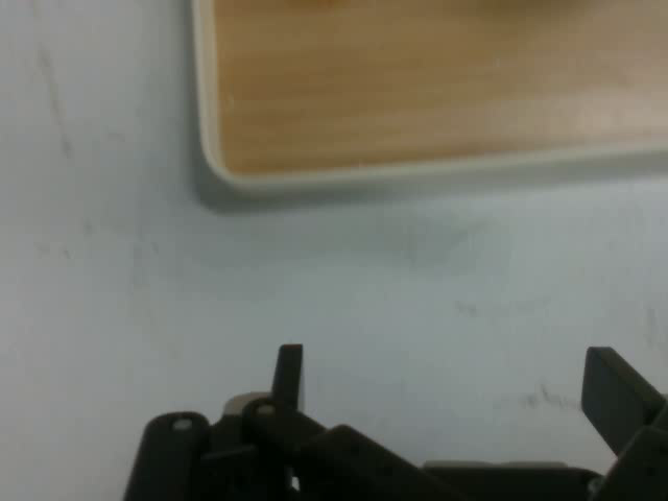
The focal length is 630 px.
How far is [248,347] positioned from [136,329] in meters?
0.054

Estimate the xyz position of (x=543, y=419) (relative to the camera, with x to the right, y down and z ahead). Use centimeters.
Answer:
(9.4, 7.6, 28.7)

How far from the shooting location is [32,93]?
31.4 cm

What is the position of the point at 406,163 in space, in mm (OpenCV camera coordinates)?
(34, -41, 300)

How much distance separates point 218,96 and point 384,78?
0.266 ft

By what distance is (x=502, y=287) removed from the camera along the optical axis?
0.968 feet

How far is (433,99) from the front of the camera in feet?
0.998

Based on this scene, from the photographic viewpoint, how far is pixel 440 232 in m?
0.300

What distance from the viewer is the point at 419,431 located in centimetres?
28.8

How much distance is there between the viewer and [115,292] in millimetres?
300

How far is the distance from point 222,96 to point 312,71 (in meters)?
0.045

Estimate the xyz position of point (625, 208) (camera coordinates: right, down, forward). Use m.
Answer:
(0.136, -0.020, 0.298)

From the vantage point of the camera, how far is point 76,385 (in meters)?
0.296

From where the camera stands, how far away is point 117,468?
11.45 inches

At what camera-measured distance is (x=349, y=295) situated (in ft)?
0.974

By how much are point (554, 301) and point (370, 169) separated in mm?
105

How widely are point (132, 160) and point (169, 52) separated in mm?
57

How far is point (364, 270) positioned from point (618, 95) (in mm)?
146
